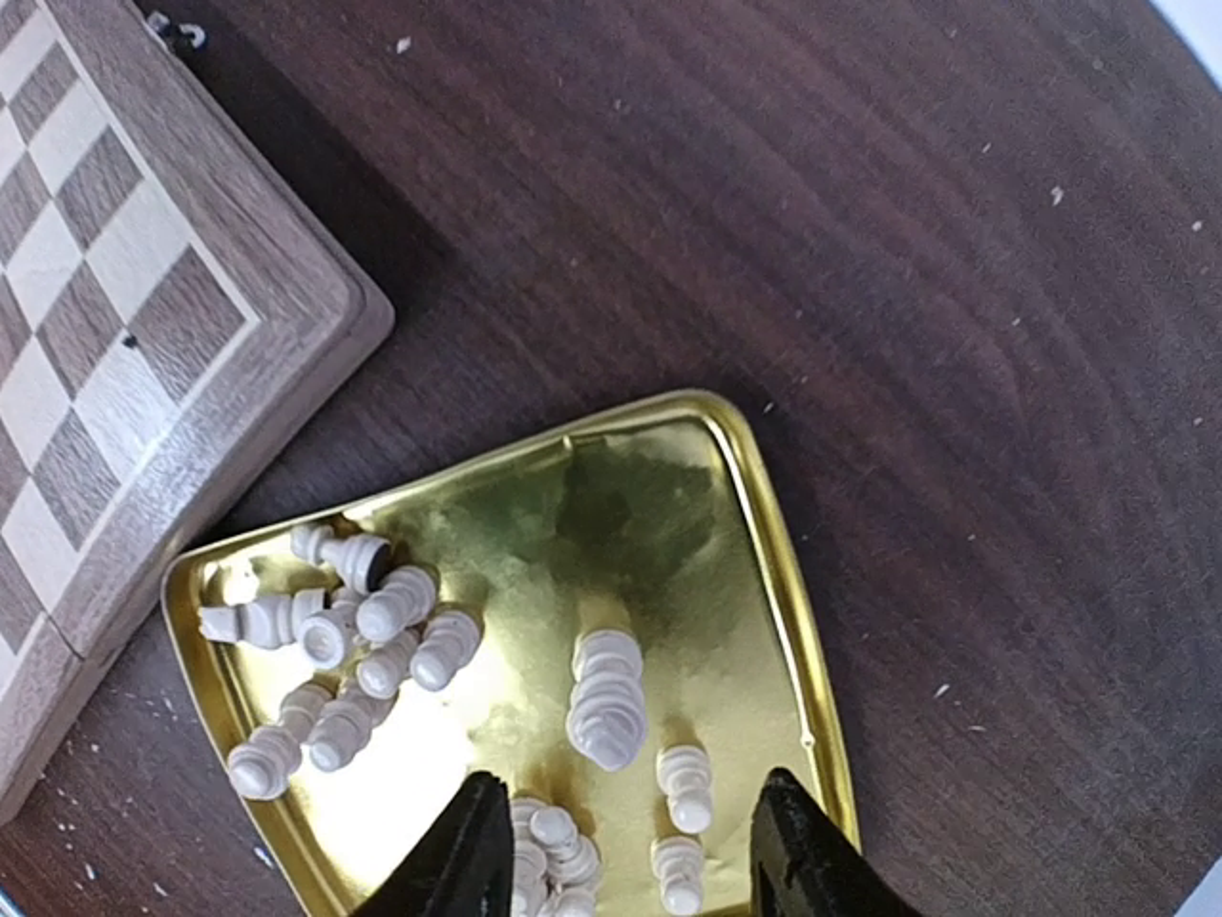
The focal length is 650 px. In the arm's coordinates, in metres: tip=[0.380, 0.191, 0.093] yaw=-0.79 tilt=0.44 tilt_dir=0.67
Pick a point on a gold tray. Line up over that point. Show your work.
Gold tray: at (634, 514)
Going straight down, the gripper lands at: (622, 725)
Gap right in the picture: about 0.006 m
Gap up in the picture: about 0.040 m
Picture right, in the arm's axes = (cos(yaw), sin(yaw)) = (cos(-0.79), sin(-0.79)) = (0.704, -0.710)
Picture up, in the arm's axes = (-sin(yaw), cos(yaw)) = (0.710, 0.704)
Move = gap right * picture right + gap up * picture up = 0.006 * (0.704, -0.710) + 0.040 * (0.710, 0.704) = (0.033, 0.024) m
Goal = tip + move = (0.380, 0.191) + (0.033, 0.024) = (0.413, 0.215) m
Distance to move = sqrt(0.033^2 + 0.024^2) = 0.041 m
Lined up already (within 0.02 m)? 0.041 >= 0.02, so no
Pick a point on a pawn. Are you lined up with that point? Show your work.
Pawn: at (358, 558)
Going straight down, the gripper lands at: (622, 725)
Gap right in the picture: about -0.065 m
Gap up in the picture: about 0.031 m
Picture right, in the arm's axes = (cos(yaw), sin(yaw)) = (cos(-0.79), sin(-0.79)) = (0.704, -0.710)
Picture up, in the arm's axes = (-sin(yaw), cos(yaw)) = (0.710, 0.704)
Move = gap right * picture right + gap up * picture up = -0.065 * (0.704, -0.710) + 0.031 * (0.710, 0.704) = (-0.024, 0.068) m
Goal = tip + move = (0.380, 0.191) + (-0.024, 0.068) = (0.356, 0.259) m
Distance to move = sqrt((-0.024)^2 + 0.068^2) = 0.072 m
Lined up (within 0.02 m)? 0.072 >= 0.02, so no
